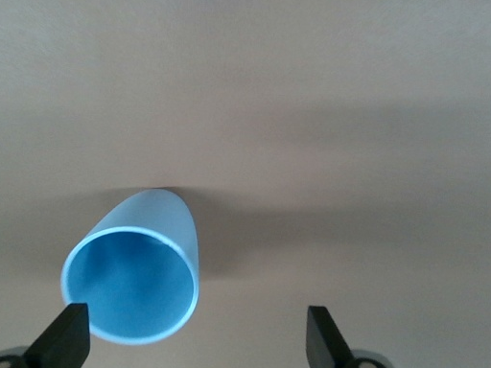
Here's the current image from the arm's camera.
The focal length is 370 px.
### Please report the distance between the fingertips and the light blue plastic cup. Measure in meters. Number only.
0.136

